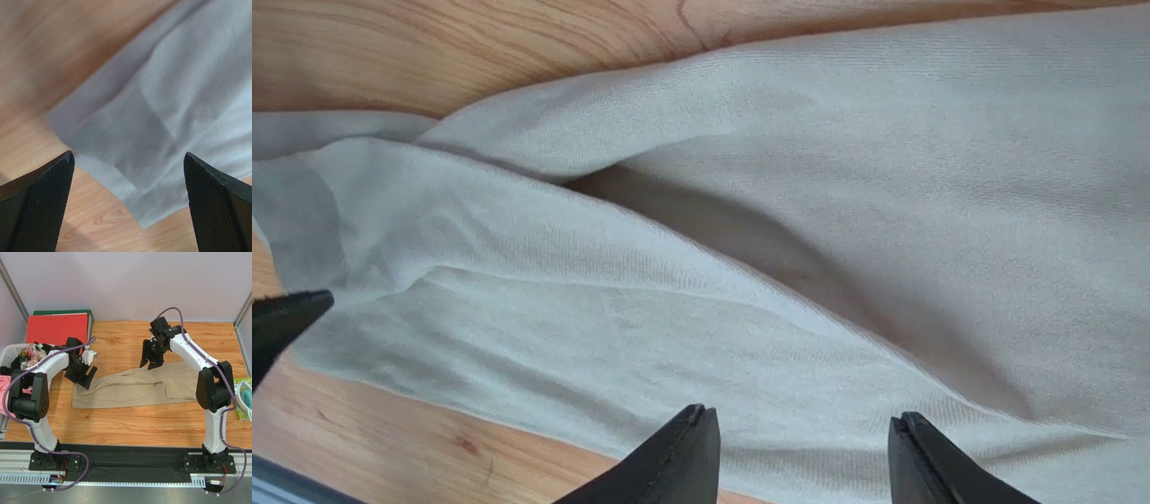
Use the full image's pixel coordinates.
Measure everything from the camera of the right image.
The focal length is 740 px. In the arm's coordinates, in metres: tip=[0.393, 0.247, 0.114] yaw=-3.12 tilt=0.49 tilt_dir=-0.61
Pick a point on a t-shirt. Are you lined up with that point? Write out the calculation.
T-shirt: pixel (1043, 213)
Spot straight below the gripper: (928, 220)
Error right in the image ~ 0.033 m
Error up in the image ~ 0.008 m
Image right, in the arm's axes = (cos(yaw), sin(yaw)) = (cos(-3.12), sin(-3.12)) = (-1.000, -0.022)
Image up, in the arm's axes = (-sin(yaw), cos(yaw)) = (0.022, -1.000)
Move = error right * image right + error up * image up = 0.033 * (-1.000, -0.022) + 0.008 * (0.022, -1.000) = (-0.033, -0.009) m
Goal = tip + move = (0.393, 0.247) + (-0.033, -0.009) = (0.360, 0.238) m
Length of the move = sqrt((-0.033)**2 + (-0.009)**2) = 0.034 m
Lined up (within 0.02 m)? 0.034 >= 0.02, so no
